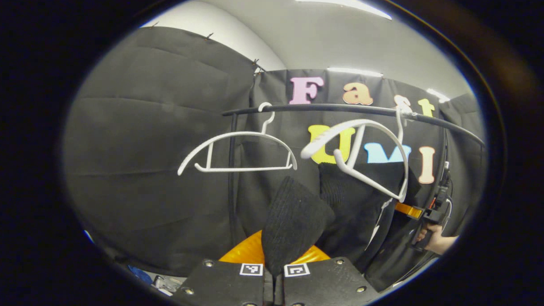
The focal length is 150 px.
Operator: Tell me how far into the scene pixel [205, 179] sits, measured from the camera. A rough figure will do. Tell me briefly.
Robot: 32 inches or so.
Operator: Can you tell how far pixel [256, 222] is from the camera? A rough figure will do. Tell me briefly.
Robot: Maybe 39 inches.
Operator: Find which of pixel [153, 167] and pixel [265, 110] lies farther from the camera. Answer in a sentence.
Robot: Pixel [153, 167] is the more distant one.
